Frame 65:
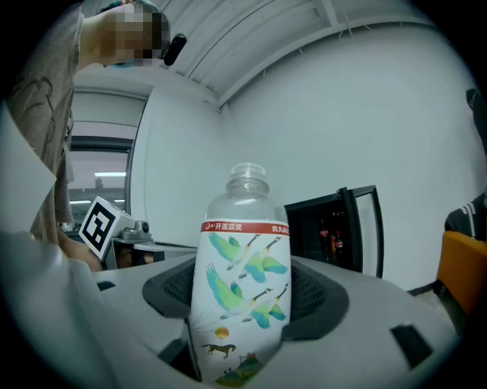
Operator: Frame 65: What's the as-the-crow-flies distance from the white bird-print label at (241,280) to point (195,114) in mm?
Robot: 1601 mm
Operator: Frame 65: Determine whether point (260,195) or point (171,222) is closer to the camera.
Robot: point (260,195)
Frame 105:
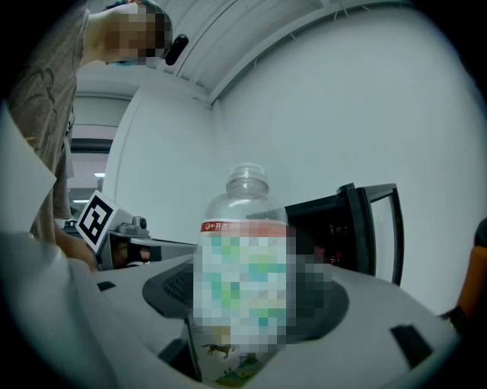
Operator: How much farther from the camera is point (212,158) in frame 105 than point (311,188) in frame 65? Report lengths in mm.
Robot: 337 mm
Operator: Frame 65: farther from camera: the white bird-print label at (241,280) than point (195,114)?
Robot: no
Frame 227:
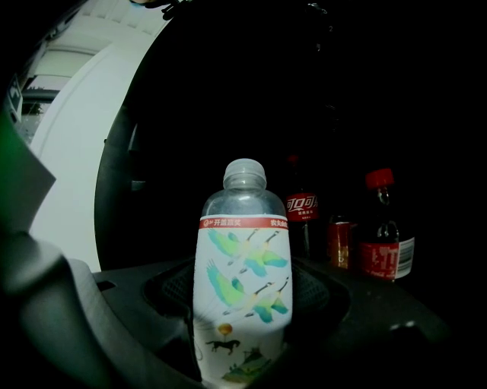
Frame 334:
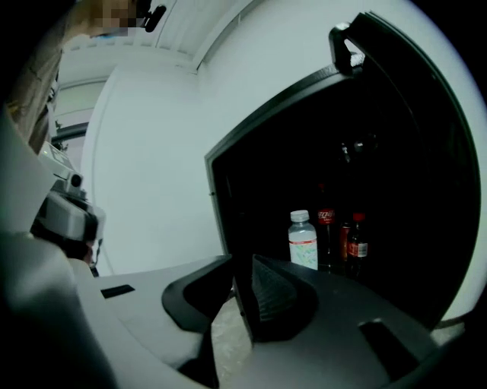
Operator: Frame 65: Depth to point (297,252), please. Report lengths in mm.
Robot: 775 mm
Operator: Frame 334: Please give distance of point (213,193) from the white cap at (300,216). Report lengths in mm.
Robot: 214 mm
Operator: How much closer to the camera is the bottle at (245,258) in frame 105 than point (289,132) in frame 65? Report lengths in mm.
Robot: 902 mm
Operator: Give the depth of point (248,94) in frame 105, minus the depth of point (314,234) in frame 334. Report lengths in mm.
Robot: 785 mm
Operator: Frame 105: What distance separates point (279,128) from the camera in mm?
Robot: 779 mm
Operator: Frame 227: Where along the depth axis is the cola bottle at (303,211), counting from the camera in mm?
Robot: 175 mm
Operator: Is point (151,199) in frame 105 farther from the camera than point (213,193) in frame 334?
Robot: yes
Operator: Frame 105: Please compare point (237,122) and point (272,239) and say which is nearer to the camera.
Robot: point (272,239)
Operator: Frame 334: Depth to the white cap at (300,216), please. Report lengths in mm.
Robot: 232 mm
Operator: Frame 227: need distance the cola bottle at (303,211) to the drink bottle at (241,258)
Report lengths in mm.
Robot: 155 mm
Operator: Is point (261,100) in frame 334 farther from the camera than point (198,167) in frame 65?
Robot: no
